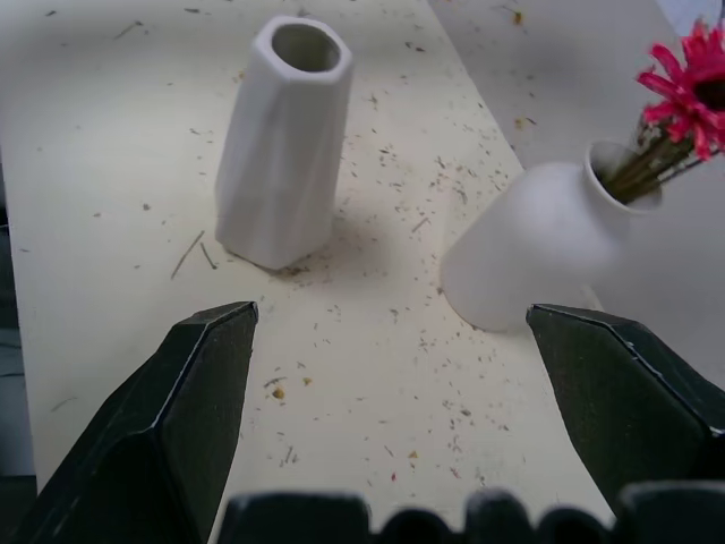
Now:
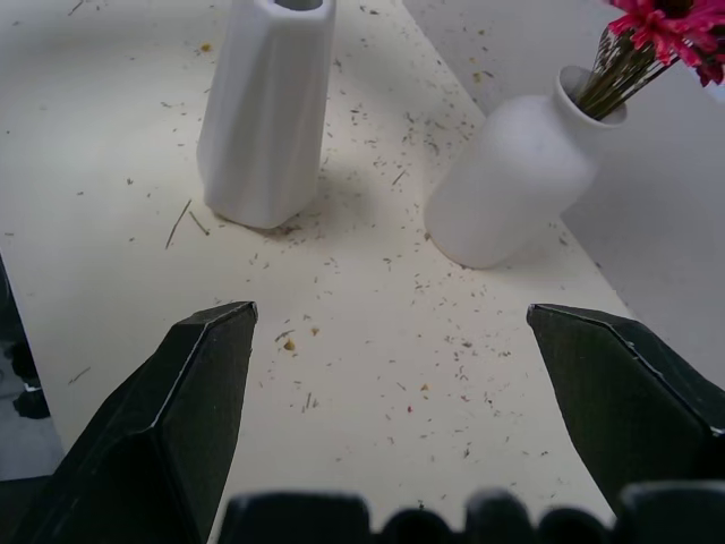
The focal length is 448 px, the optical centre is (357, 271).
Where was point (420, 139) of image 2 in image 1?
[449, 186]
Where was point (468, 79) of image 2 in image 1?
[509, 125]
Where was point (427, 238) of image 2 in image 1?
[440, 292]
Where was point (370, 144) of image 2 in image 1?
[395, 187]
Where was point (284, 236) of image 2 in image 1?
[291, 277]
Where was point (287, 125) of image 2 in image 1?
[295, 177]
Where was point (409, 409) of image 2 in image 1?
[393, 477]
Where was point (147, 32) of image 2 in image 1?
[188, 57]
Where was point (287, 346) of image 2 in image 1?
[275, 393]
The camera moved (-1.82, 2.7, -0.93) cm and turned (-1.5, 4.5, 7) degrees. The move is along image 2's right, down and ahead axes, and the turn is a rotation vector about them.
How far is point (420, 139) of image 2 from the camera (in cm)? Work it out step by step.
Same point in image 1: (449, 186)
Lens distortion: small
With the camera's turn undone = (449, 186) rotated by (1.5, -4.5, -7) degrees = (402, 167)
Shift in y = 167 - 139 = 28 px
Pixels from centre = 167 - 271 = -104 px
Depth = (focal length * move down - pixels from centre * move ahead) / shift = (448 * 2.7 - (-104) * (-0.93)) / 28 = (1209.6 - 96.72) / 28 = 1112.88 / 28 = 39.7 cm
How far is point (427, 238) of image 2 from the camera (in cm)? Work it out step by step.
Same point in image 1: (440, 292)
Lens distortion: small
With the camera's turn undone = (440, 292) rotated by (1.5, -4.5, -7) degrees = (405, 272)
Shift in y = 272 - 238 = 34 px
Pixels from centre = 272 - 271 = 1 px
Depth = (focal length * move down - pixels from centre * move ahead) / shift = (448 * 2.7 - 1 * (-0.93)) / 34 = (1209.6 - (-0.93)) / 34 = 1210.53 / 34 = 35.6 cm
